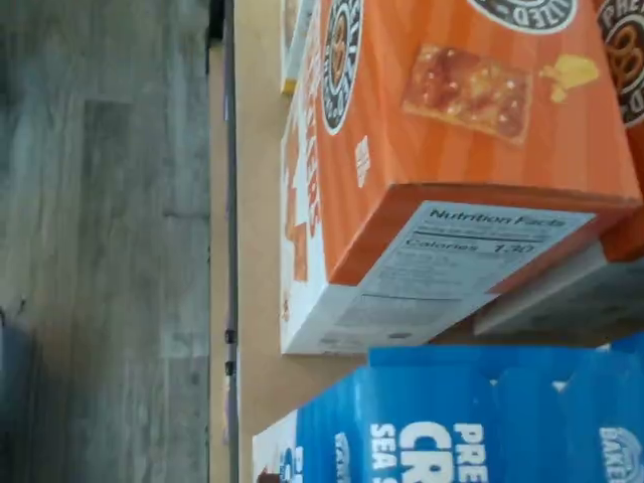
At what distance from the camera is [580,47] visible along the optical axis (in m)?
0.176

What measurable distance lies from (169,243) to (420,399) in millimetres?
1016

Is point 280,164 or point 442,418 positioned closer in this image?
point 442,418

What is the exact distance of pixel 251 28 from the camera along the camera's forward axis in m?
0.419

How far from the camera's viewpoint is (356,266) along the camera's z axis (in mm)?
203

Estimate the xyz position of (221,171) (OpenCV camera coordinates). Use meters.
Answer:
(-0.198, -0.147, 1.105)

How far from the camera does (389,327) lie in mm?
279

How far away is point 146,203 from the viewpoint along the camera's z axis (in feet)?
3.643

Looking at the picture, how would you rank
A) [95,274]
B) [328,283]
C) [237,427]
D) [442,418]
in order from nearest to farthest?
[442,418]
[328,283]
[237,427]
[95,274]

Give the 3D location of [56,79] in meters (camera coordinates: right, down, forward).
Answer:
(-0.522, -0.329, 1.166)

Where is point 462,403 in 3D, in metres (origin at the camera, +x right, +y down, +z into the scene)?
(0.027, 0.031, 0.127)

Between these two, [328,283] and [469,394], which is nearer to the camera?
[469,394]

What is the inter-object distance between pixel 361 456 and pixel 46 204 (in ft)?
3.534

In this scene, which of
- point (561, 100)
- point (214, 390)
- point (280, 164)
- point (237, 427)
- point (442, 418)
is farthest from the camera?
point (214, 390)

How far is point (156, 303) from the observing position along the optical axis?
1.048 meters

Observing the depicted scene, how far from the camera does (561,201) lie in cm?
16.0

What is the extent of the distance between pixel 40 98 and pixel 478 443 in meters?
1.215

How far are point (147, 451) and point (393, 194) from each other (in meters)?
0.922

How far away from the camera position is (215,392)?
3.146ft

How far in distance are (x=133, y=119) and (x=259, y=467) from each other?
1013mm

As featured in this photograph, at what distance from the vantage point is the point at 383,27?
168 mm

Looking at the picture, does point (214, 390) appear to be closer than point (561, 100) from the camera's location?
No

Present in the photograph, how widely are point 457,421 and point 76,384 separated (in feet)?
3.176
